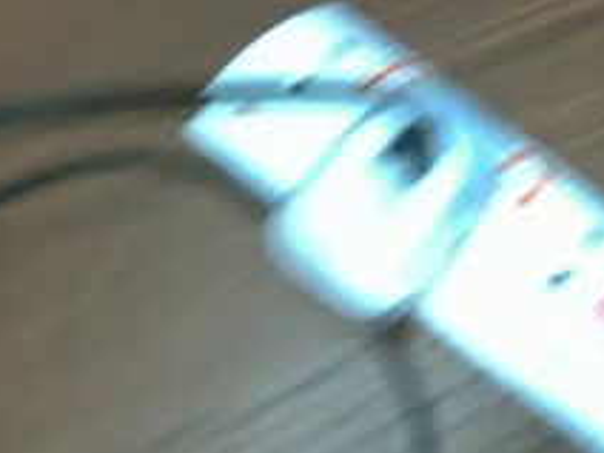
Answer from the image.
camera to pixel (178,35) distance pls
14.4 inches.

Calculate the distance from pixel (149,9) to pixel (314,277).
5.0 inches.

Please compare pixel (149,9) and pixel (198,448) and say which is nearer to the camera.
Pixel (198,448).

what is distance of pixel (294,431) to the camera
12.4 inches.

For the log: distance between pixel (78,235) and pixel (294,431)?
4.4 inches.

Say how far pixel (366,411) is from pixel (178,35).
6.4 inches.

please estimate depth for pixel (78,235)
13.8 inches.

